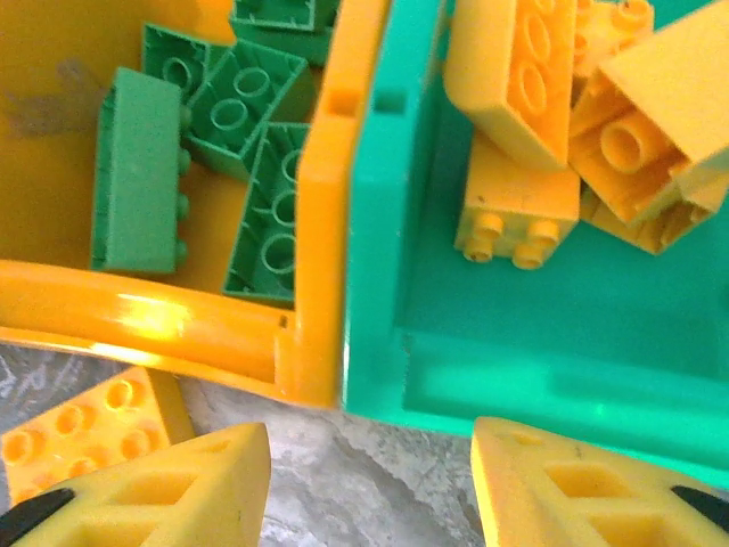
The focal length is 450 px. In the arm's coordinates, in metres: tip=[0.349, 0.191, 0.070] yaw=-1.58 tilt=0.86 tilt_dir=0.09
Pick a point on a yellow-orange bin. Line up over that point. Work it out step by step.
Yellow-orange bin: at (148, 319)
Spot straight below the gripper: (390, 450)
Gap right in the picture ≈ -0.059 m
Gap up in the picture ≈ 0.031 m
Picture right, in the arm's axes = (cos(yaw), sin(yaw)) = (cos(-1.58), sin(-1.58)) = (-0.009, -1.000)
Picture up, in the arm's axes = (-sin(yaw), cos(yaw)) = (1.000, -0.009)
Move = gap right × picture right + gap up × picture up = -0.059 × (-0.009, -1.000) + 0.031 × (1.000, -0.009) = (0.032, 0.059) m
New position = tip + move = (0.349, 0.191) + (0.032, 0.059) = (0.381, 0.250) m
Distance to move = √(0.032² + 0.059²) = 0.067 m
Lined up before the move (within 0.02 m)? 0.067 ≥ 0.02, so no
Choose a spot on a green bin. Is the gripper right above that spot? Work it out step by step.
Green bin: at (547, 388)
Spot straight below the gripper: (390, 450)
Gap right in the picture ≈ 0.039 m
Gap up in the picture ≈ 0.010 m
Picture right, in the arm's axes = (cos(yaw), sin(yaw)) = (cos(-1.58), sin(-1.58)) = (-0.009, -1.000)
Picture up, in the arm's axes = (-sin(yaw), cos(yaw)) = (1.000, -0.009)
Move = gap right × picture right + gap up × picture up = 0.039 × (-0.009, -1.000) + 0.010 × (1.000, -0.009) = (0.010, -0.039) m
New position = tip + move = (0.349, 0.191) + (0.010, -0.039) = (0.359, 0.152) m
Distance to move = √(0.010² + (-0.039)²) = 0.040 m
Lined up (within 0.02 m)? 0.040 ≥ 0.02, so no
